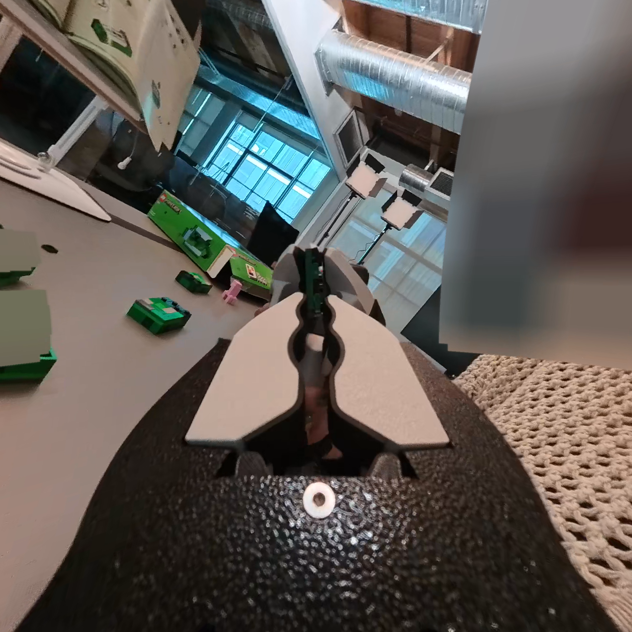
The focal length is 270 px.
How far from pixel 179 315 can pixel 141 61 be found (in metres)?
0.35

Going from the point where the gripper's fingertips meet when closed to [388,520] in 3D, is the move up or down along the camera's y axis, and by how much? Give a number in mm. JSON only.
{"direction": "down", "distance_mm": 45}

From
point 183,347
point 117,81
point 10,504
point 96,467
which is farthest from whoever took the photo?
point 117,81

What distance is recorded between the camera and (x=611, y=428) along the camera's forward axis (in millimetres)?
148

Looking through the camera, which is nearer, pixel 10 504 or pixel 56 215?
pixel 10 504

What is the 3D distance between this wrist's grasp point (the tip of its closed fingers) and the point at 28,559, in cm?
14.1

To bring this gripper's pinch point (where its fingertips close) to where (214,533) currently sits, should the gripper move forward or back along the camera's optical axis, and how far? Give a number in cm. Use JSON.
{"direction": "back", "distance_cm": 9.9}

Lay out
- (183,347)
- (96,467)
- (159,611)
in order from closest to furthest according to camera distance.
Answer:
1. (159,611)
2. (96,467)
3. (183,347)

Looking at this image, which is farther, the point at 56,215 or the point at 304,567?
the point at 56,215

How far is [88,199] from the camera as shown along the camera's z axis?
0.43 meters

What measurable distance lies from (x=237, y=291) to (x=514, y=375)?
0.41 m

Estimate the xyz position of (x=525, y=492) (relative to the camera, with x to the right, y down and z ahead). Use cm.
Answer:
(4.3, 3.6, 5.5)

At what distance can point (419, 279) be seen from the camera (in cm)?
430.6

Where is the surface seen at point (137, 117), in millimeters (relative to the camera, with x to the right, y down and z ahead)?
(-275, -306, 408)

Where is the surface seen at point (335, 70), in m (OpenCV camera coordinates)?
(0.213, -2.672, 2.887)

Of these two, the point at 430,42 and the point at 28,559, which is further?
the point at 430,42

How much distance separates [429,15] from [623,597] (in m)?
3.00

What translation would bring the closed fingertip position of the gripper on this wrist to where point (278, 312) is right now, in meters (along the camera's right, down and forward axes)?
(-0.016, 0.008, -0.034)

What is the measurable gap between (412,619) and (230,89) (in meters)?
6.59

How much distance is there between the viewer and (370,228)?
4.59m

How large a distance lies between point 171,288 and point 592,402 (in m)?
0.43

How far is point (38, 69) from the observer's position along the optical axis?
2.49 meters

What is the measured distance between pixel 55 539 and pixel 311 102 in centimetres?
405.8

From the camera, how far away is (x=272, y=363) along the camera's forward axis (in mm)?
85

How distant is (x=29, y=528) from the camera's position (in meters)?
0.09

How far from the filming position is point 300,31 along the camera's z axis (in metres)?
2.58

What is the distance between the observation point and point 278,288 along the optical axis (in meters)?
0.16
